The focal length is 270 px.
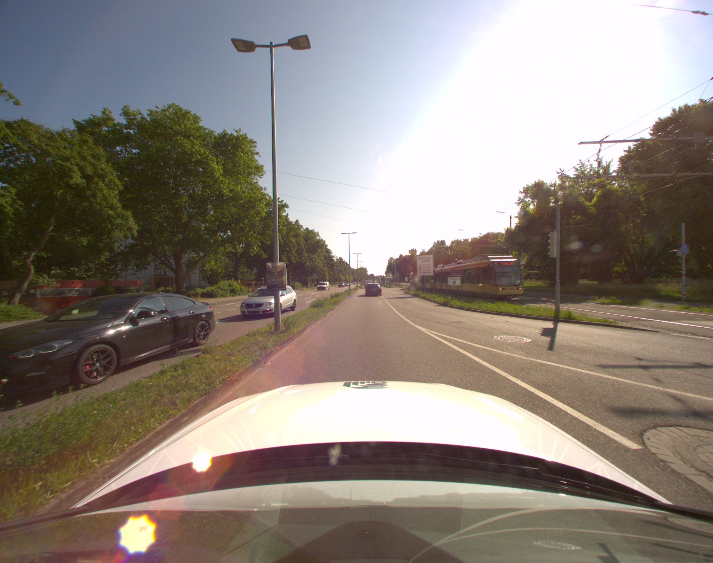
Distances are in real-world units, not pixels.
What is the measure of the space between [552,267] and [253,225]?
36.8 meters

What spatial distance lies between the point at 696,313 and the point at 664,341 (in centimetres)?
782

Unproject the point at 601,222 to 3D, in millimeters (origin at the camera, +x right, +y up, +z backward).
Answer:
(26173, 6167, -29073)

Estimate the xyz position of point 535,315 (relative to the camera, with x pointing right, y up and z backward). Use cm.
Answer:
(703, -141, -1075)

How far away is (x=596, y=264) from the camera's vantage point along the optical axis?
121 feet

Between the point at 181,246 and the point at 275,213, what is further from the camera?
the point at 181,246

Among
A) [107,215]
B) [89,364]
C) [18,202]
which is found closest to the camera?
[89,364]

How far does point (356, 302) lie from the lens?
66.9 feet

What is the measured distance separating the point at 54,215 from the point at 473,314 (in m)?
23.1

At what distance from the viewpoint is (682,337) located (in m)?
6.60

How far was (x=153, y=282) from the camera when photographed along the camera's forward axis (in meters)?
55.8

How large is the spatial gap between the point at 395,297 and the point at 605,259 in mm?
30686

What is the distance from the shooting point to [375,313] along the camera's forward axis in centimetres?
1296

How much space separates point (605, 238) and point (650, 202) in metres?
10.4

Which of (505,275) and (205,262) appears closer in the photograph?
(505,275)

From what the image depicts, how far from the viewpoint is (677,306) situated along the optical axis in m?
12.8

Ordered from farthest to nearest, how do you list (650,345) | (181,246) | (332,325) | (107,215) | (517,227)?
(517,227) → (181,246) → (107,215) → (332,325) → (650,345)

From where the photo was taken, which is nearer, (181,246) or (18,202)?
(18,202)

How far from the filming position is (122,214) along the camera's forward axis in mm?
16100

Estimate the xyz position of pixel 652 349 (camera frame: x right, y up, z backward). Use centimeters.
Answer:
(611, -144, -561)

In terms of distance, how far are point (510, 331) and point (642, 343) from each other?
2684 mm

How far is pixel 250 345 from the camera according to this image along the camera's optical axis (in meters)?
6.11

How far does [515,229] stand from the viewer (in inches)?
1425
